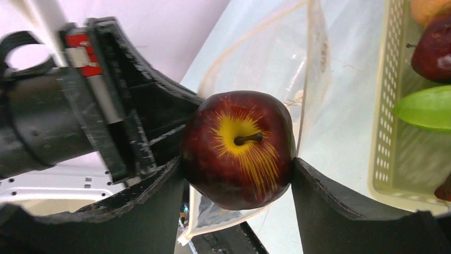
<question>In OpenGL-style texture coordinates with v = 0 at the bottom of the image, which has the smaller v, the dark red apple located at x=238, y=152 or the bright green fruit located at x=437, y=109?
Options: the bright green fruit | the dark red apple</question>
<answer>the dark red apple</answer>
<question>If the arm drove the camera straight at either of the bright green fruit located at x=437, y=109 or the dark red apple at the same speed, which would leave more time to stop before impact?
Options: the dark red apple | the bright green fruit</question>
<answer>the bright green fruit</answer>
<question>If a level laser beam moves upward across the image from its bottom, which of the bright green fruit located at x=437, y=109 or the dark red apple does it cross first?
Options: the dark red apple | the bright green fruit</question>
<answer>the dark red apple</answer>
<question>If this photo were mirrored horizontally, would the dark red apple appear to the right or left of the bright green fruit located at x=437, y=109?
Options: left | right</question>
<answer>right</answer>
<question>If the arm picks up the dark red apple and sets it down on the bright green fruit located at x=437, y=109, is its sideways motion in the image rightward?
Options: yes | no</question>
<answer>yes</answer>
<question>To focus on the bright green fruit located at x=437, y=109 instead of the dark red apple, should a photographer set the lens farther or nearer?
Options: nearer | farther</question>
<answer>farther</answer>
